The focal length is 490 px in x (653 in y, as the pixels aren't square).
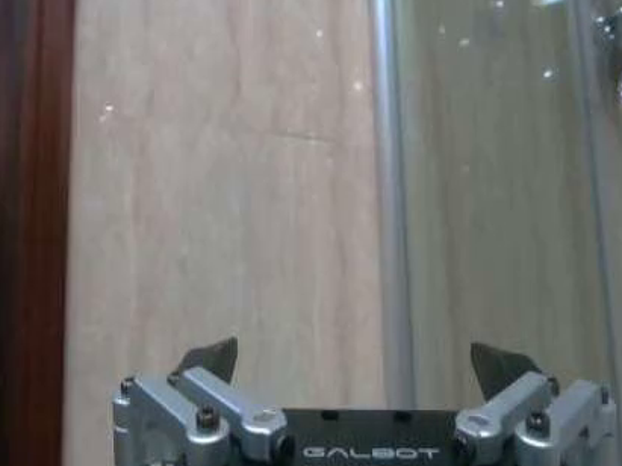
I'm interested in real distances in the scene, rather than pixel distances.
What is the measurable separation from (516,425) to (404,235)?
72.9cm

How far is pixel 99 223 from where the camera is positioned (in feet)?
2.213

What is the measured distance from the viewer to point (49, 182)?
2.094 feet

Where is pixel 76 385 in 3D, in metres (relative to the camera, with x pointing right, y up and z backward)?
(-0.295, -0.142, -0.646)

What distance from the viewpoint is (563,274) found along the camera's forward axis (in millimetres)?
597

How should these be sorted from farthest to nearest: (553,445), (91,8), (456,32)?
(456,32)
(91,8)
(553,445)

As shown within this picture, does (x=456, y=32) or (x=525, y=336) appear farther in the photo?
(x=456, y=32)

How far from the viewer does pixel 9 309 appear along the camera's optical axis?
2.076 feet

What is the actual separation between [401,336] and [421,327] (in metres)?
0.037

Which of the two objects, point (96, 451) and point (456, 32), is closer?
point (96, 451)

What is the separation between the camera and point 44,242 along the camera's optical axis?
631mm

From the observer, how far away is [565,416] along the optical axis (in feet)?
0.429

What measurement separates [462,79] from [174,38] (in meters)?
0.445

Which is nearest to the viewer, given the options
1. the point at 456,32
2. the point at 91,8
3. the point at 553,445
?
the point at 553,445

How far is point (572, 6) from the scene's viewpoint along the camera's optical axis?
23.28 inches

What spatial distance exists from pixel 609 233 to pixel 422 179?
322mm

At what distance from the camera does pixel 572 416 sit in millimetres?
131

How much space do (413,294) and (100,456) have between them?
49.7 centimetres

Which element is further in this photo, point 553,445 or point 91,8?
point 91,8

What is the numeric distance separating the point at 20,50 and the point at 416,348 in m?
0.669

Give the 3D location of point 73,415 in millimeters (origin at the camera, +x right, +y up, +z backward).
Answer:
(-296, -169, -642)

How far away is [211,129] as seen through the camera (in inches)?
29.76

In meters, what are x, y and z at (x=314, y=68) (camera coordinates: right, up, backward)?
(0.007, 0.218, -0.849)
